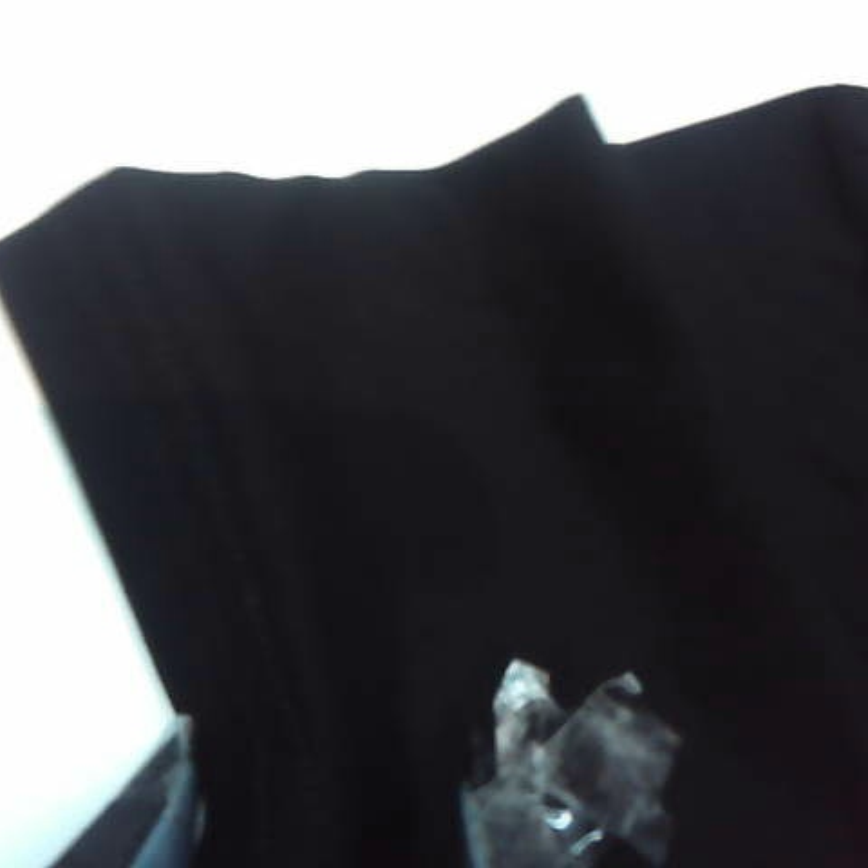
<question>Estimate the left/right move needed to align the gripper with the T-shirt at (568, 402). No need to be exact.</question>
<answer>right by 4 cm</answer>
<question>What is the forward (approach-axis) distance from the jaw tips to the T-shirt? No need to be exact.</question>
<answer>6 cm</answer>
